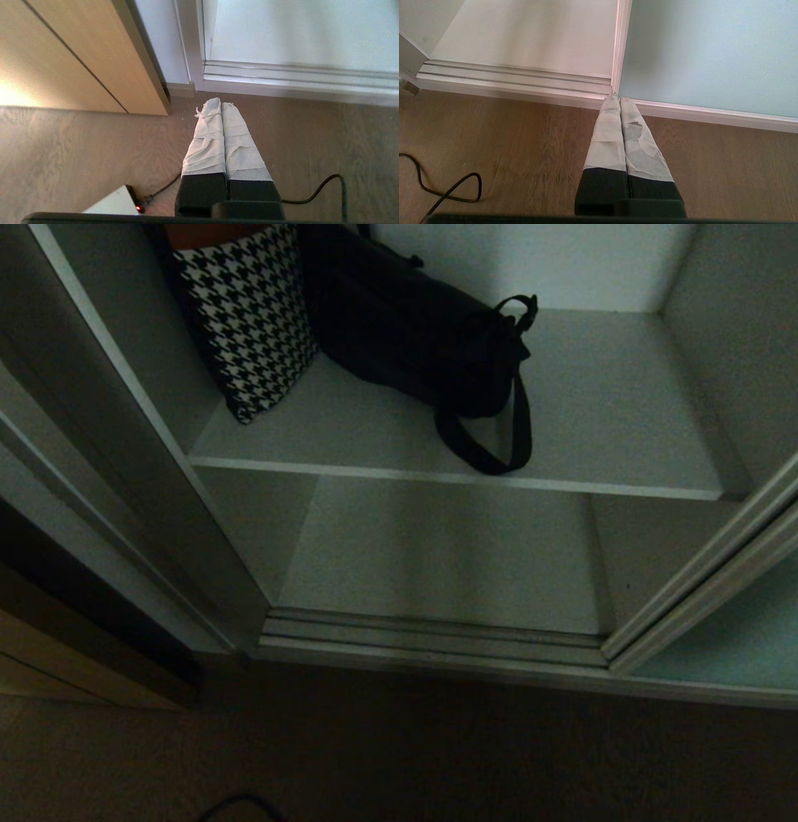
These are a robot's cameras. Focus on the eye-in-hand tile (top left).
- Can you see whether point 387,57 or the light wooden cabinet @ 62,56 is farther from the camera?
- Point 387,57 lies farther out.
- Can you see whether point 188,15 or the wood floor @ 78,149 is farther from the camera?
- The wood floor @ 78,149 lies farther out.
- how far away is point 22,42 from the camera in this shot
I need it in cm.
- Roughly 40.5 centimetres from the viewpoint.
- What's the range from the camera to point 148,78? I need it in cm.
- 50.2 centimetres.
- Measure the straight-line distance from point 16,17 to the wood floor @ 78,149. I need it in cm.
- Estimated: 48.4 centimetres.
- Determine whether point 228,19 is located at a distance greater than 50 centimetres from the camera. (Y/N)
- Y
